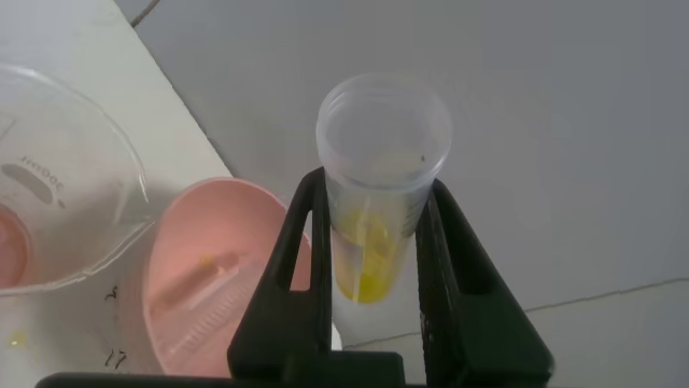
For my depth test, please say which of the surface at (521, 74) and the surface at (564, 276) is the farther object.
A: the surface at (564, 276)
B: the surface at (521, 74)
A
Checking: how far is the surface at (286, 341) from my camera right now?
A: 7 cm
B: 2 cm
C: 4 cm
A
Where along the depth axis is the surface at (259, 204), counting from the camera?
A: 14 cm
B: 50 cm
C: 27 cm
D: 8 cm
C
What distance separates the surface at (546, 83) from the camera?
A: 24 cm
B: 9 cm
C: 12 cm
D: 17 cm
A
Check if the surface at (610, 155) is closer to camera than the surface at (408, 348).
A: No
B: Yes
B
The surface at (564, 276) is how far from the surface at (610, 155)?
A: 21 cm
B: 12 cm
B
